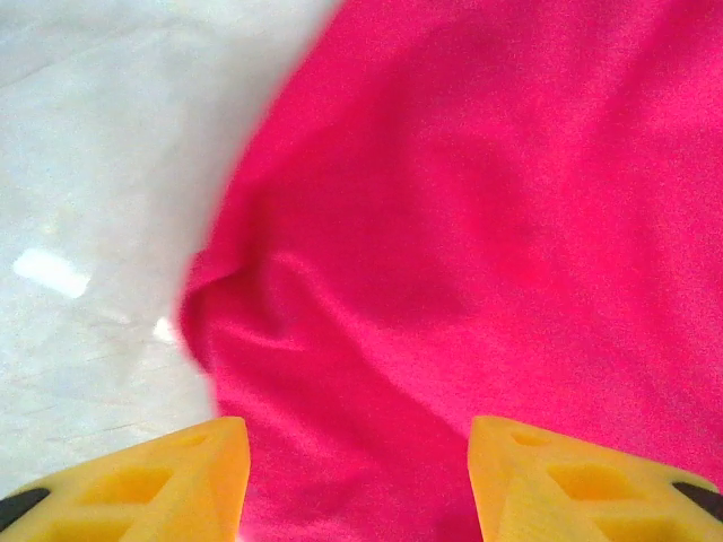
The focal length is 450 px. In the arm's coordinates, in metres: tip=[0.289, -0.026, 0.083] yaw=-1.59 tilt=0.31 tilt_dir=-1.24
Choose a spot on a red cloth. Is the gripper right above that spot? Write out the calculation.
Red cloth: pixel (468, 226)
Spot straight below the gripper: (302, 314)
Gap right in the picture ~ 0.059 m
Gap up in the picture ~ 0.026 m
Picture right, in the arm's axes = (cos(yaw), sin(yaw)) = (cos(-1.59), sin(-1.59)) = (-0.019, -1.000)
Picture up, in the arm's axes = (-sin(yaw), cos(yaw)) = (1.000, -0.019)
Move = gap right * picture right + gap up * picture up = 0.059 * (-0.019, -1.000) + 0.026 * (1.000, -0.019) = (0.025, -0.059) m
Target = tip + move = (0.289, -0.026) + (0.025, -0.059) = (0.314, -0.085) m
Distance to move = sqrt(0.025**2 + (-0.059)**2) = 0.064 m
Lined up (within 0.02 m)? 0.064 >= 0.02, so no
